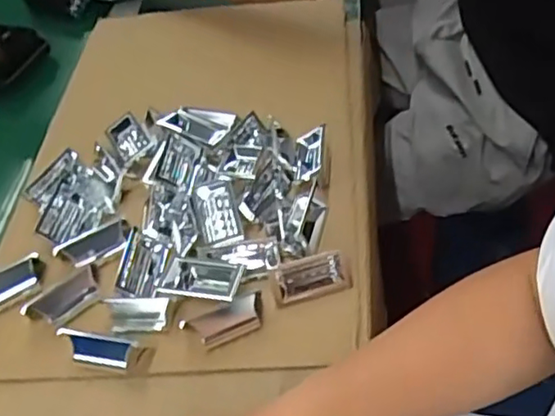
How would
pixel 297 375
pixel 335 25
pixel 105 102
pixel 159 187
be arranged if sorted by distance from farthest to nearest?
pixel 105 102
pixel 335 25
pixel 159 187
pixel 297 375

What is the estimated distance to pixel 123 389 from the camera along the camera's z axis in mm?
482

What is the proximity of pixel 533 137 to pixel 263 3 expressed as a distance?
40.5cm

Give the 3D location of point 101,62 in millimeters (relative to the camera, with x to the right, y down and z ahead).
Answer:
(-230, -191, 827)

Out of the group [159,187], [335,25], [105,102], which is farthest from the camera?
[105,102]

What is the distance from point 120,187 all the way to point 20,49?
313 mm

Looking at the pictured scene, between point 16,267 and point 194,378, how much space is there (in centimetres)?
18.7

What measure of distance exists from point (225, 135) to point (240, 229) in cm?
11.3

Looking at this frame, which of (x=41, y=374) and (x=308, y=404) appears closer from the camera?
(x=308, y=404)

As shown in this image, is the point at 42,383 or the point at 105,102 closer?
the point at 42,383

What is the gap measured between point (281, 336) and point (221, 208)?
140 mm

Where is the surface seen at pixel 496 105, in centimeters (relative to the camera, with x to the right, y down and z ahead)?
(30.9, -14.5, 84.8)

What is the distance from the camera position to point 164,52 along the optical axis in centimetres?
81.9

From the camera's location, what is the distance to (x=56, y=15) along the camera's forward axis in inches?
34.93

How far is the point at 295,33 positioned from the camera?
0.780m

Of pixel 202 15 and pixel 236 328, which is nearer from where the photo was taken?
pixel 236 328

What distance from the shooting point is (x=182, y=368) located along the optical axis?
0.479 metres

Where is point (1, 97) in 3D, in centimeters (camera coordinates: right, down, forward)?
(-35.7, -14.3, 82.9)

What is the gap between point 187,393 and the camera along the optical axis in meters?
0.469

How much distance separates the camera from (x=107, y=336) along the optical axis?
0.503 m

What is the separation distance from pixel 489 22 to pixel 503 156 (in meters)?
0.324

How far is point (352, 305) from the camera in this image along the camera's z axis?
49.8 cm

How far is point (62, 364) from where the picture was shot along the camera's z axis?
1.634 ft
